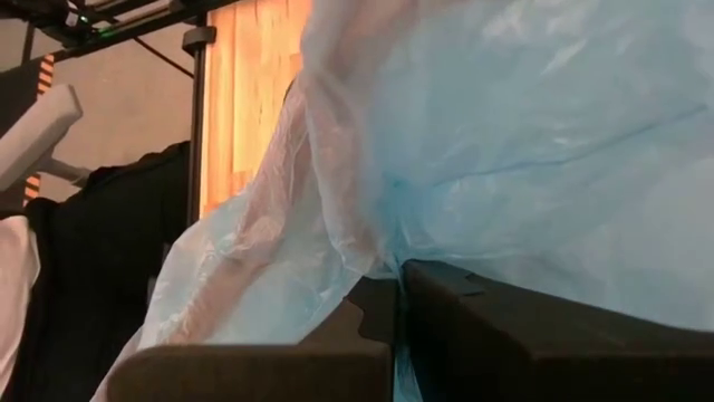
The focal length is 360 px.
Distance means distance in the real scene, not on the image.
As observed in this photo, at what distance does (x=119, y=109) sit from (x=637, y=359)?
207.6cm

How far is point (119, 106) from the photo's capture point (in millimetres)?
1700

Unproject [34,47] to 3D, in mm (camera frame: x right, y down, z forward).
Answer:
(-1830, -880, 2015)

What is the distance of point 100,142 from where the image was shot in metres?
1.697

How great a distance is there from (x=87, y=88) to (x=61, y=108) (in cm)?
144.5

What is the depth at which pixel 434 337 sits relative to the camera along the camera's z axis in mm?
75

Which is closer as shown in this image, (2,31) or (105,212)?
(105,212)

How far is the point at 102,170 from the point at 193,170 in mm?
306

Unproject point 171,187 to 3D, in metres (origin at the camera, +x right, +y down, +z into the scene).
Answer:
(-0.321, -0.028, 0.615)

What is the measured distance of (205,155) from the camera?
0.503m

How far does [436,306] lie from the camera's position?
0.242ft

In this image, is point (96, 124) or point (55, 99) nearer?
point (55, 99)

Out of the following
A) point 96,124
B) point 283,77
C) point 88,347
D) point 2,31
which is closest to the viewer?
point 283,77

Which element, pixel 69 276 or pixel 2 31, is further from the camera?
pixel 2 31

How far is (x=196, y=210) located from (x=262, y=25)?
0.281 m

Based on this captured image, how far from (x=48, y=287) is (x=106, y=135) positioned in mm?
1329

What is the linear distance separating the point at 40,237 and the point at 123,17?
0.423m

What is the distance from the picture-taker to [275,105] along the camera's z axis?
0.483 metres

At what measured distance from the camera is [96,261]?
0.642 m

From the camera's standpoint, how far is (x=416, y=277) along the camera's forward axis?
86 millimetres

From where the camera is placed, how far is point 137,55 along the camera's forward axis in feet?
5.683

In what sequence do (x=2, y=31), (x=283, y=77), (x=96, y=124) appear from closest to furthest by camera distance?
(x=283, y=77) → (x=96, y=124) → (x=2, y=31)

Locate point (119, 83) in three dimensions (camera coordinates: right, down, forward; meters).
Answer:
(-1.159, -0.584, 1.733)
